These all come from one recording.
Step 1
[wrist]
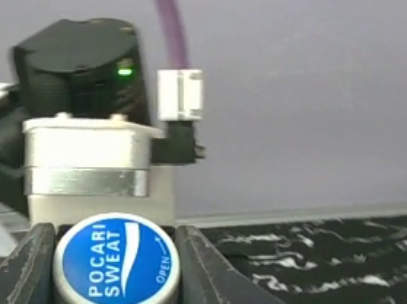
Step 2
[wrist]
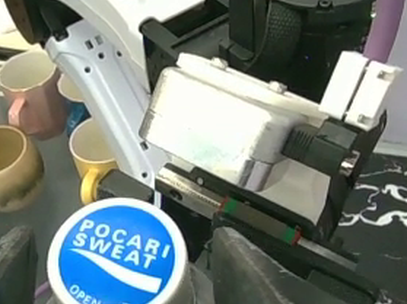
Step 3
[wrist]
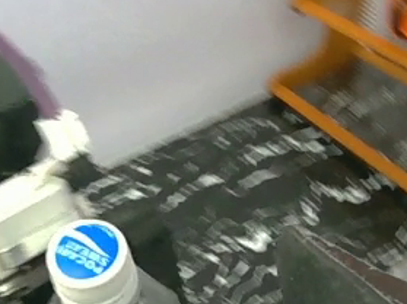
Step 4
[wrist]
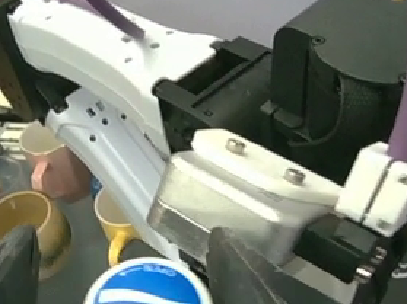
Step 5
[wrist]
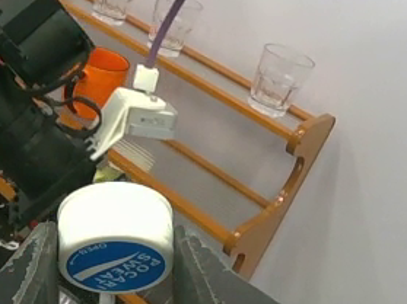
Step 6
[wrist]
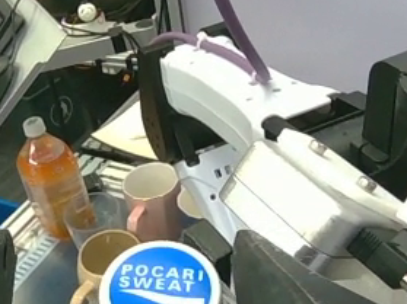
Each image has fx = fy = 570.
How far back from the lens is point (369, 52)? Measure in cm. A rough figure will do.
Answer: 69
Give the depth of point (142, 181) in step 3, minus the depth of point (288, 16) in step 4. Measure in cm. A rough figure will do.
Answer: 16
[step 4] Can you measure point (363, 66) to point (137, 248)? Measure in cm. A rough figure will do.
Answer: 44
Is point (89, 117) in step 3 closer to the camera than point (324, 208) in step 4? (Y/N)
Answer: N
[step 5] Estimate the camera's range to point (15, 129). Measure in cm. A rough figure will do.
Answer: 41
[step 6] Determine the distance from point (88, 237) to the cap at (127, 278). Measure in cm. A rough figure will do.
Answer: 71
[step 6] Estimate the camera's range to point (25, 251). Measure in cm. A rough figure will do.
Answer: 89
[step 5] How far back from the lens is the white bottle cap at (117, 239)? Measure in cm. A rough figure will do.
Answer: 13
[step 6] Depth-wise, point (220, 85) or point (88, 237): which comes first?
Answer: point (220, 85)
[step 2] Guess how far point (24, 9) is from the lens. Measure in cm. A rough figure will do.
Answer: 48
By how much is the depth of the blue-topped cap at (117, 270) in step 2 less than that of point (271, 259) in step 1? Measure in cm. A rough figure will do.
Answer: 68
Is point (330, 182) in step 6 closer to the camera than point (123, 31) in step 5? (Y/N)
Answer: Y
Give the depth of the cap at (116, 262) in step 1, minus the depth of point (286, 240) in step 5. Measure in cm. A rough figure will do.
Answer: -70
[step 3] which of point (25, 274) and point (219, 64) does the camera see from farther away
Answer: point (219, 64)
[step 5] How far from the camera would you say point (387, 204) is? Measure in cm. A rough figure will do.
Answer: 74
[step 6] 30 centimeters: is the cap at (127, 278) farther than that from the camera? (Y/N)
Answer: N
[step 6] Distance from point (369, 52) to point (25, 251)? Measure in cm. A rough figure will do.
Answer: 59
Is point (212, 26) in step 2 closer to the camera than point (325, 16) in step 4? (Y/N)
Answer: N
